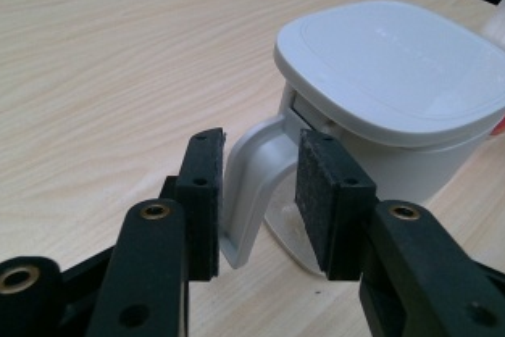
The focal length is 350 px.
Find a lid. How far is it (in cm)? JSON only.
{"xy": [409, 79], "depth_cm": 12.0}
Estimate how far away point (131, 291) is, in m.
0.054
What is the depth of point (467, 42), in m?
0.136
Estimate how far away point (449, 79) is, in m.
0.121
